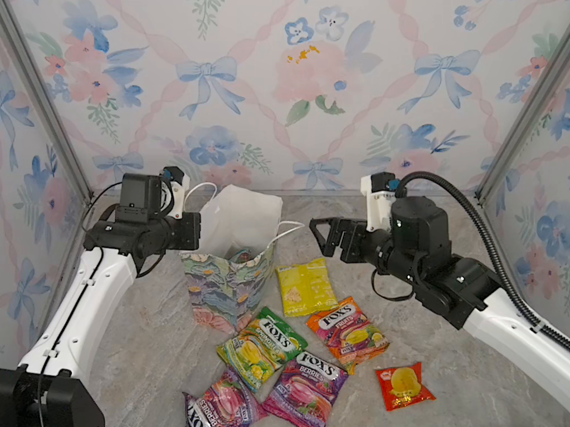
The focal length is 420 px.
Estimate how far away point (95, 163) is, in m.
1.191
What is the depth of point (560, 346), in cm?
45.8
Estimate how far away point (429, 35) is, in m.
0.926
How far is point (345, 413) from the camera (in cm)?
84.5
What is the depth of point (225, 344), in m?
0.909
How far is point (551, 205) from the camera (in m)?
0.995
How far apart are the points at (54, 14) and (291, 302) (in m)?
0.815
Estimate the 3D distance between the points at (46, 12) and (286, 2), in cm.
50.4
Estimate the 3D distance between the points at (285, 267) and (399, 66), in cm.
54.9
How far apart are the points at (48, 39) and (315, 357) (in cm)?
90.8
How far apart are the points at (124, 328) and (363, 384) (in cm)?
54.5
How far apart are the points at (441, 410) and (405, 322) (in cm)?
20.0
